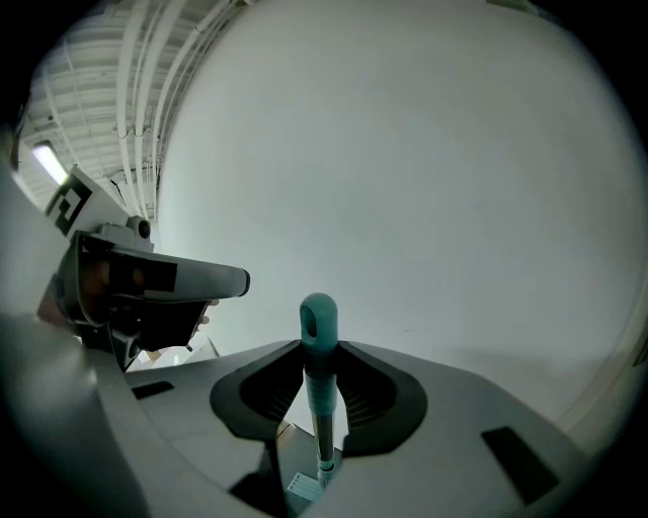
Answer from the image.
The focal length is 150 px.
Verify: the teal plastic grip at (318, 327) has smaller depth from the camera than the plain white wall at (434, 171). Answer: yep
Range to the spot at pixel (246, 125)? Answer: 26.2 cm
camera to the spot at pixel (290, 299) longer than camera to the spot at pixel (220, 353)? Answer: nope
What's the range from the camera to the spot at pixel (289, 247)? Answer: 27.4 cm
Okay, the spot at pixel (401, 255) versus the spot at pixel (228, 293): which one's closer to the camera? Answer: the spot at pixel (228, 293)
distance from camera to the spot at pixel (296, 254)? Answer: 26.9 cm
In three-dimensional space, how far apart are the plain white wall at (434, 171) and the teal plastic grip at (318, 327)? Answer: 19.3 cm
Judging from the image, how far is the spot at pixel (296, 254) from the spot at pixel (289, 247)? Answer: 2.0 cm
